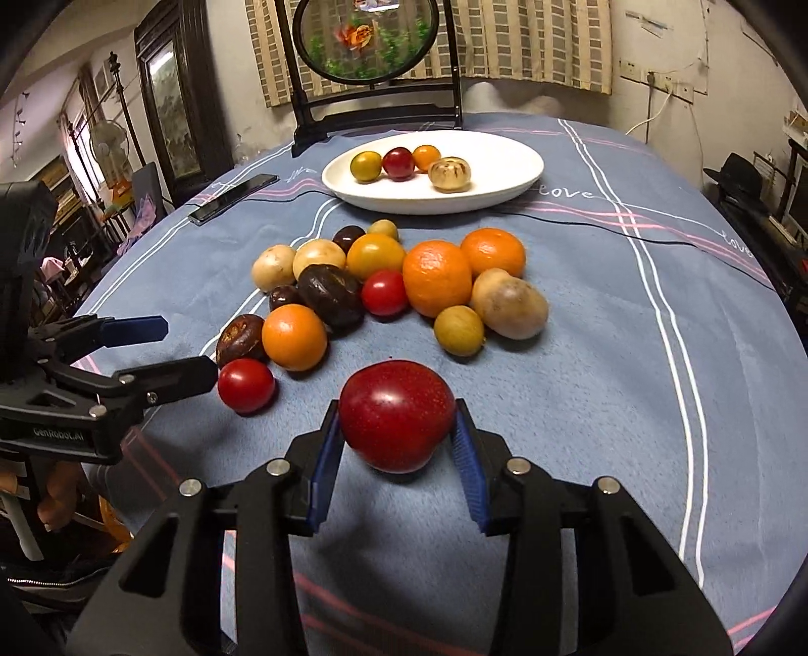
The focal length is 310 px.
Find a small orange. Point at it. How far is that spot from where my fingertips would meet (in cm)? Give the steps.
Where the fingertips would meet: pixel (402, 415), depth ≈ 12.9 cm
Small orange: pixel (436, 269), depth ≈ 16.6 cm
Ahead = object depth − fingertip depth = 16.6 − 12.9 = 3.7 cm
Right of the fingertips ≈ 1.8 cm
Down from the fingertips ≈ -6.9 cm
Total distance = √(ahead² + right² + down²) = √(3.7² + 1.8² + (-6.9)²) = 8.0 cm
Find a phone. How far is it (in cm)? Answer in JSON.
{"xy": [231, 197], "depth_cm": 41.7}
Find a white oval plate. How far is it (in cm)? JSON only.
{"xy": [506, 167], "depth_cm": 32.4}
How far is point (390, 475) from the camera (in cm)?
12.6
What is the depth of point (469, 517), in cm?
10.7
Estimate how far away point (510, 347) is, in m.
0.166
